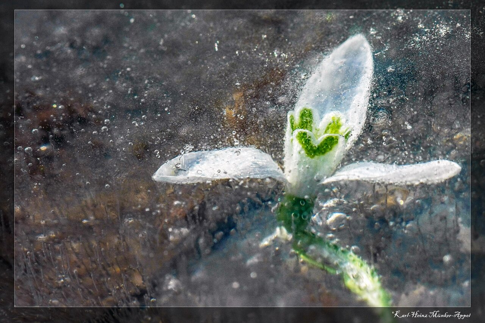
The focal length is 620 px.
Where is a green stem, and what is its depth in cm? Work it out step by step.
Location: (330, 253)
Opposite edges: (279, 205), (388, 313)
Apparent size = √((388 - 279)² + (313 - 205)²) = 153 px
Real size ≈ 2.1 cm
Depth = focal length · real size / apparent size = 620 · 2.1 / 153 = 8.5 cm
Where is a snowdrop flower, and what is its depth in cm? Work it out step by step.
Location: (318, 163)
Opposite edges: (301, 257), (351, 36)
Apparent size = √((351 - 301)² + (257 - 36)²) = 227 px
Real size ≈ 3.2 cm
Depth = focal length · real size / apparent size = 620 · 3.2 / 227 = 8.7 cm
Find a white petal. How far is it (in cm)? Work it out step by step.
Location: (398, 172)
Opposite edges: (321, 182), (460, 169)
Apparent size = √((460 - 321)² + (182 - 169)²) = 140 px
Real size ≈ 2.0 cm
Depth = focal length · real size / apparent size = 620 · 2.0 / 140 = 8.9 cm
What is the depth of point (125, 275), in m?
0.089
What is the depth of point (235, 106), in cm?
9.7
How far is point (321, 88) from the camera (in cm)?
9.1
